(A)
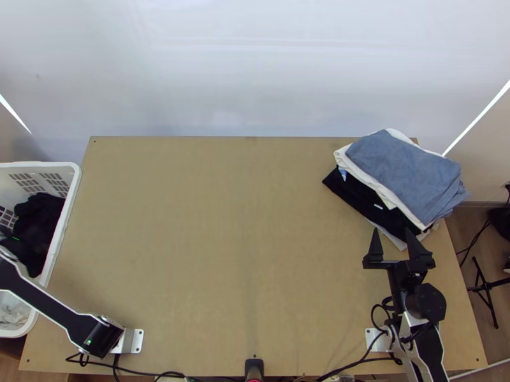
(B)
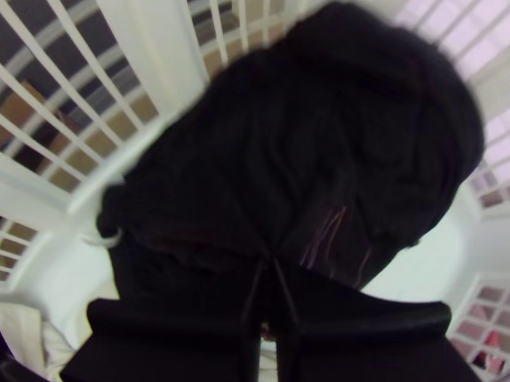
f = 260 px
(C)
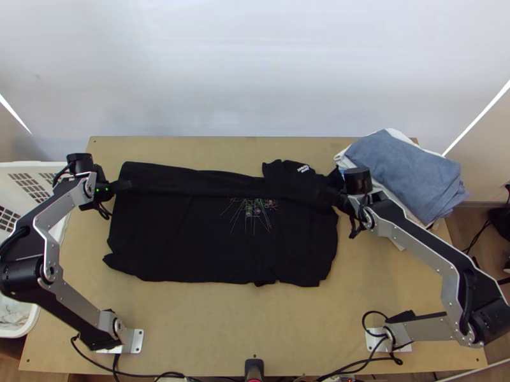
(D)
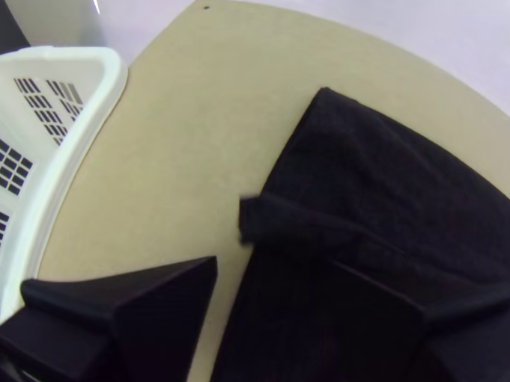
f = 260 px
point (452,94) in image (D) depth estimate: 19.5 cm
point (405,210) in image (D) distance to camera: 13.7 cm
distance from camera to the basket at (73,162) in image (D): 15.0 cm
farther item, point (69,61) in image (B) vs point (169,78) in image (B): point (169,78) in image (B)
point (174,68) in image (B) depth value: 16.4 cm
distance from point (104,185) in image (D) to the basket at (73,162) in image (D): 3.4 cm
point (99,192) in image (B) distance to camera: 19.1 cm
